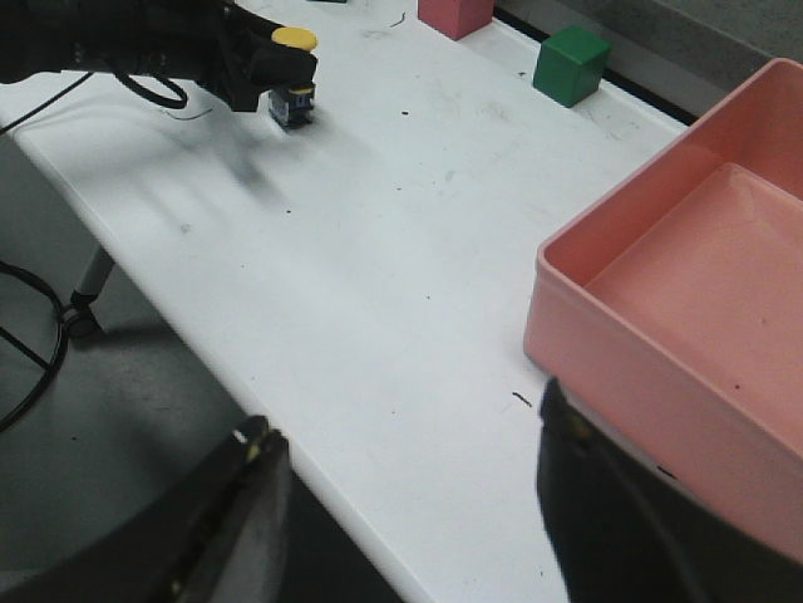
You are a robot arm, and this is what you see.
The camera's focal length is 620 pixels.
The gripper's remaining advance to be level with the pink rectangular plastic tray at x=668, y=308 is 12.9 inches.
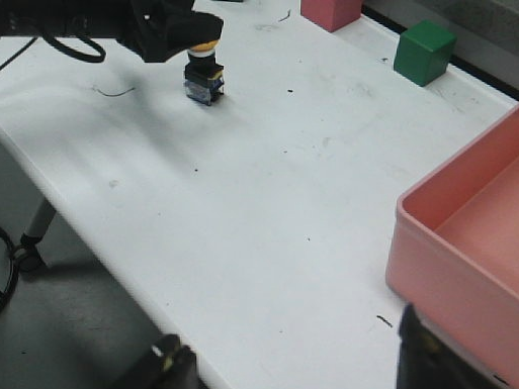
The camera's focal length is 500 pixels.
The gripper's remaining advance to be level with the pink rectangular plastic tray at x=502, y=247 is 12.9 inches.
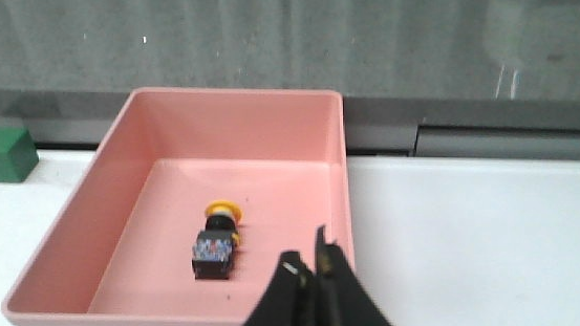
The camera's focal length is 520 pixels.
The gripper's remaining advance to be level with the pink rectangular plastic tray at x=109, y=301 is 11.4 inches.
